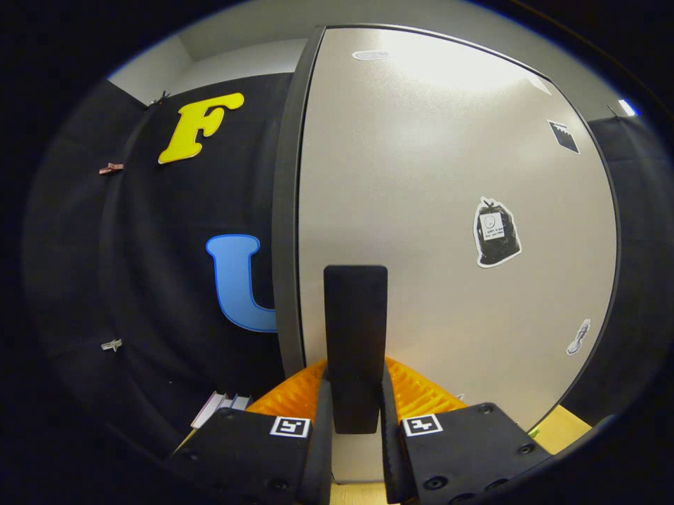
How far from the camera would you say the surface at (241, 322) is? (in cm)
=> Close to 58.3 cm.
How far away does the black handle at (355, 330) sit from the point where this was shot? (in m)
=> Around 0.105 m.
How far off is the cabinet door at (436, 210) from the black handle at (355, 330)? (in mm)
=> Close to 98 mm.
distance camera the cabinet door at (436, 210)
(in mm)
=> The camera is 137 mm from the cabinet door at (436, 210).
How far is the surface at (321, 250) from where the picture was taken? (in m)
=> Around 0.144 m.
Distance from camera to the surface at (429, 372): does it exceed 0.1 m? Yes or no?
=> Yes.
